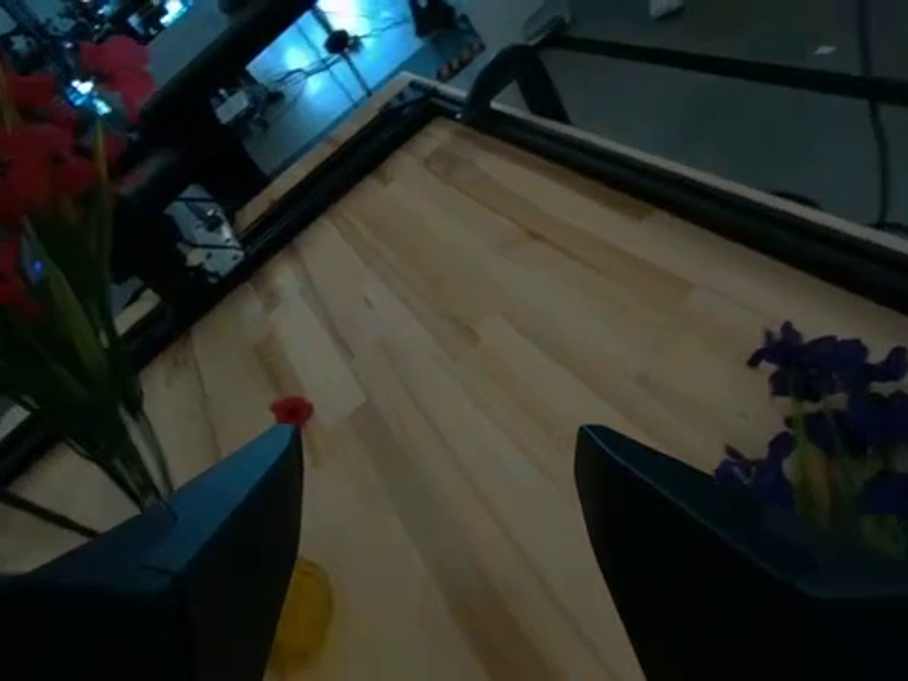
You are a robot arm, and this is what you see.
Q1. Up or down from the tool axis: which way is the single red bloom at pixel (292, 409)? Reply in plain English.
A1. Go down.

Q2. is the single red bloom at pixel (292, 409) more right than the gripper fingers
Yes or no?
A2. no

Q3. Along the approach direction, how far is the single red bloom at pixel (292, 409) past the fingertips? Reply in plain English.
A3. 0.370 meters or so.

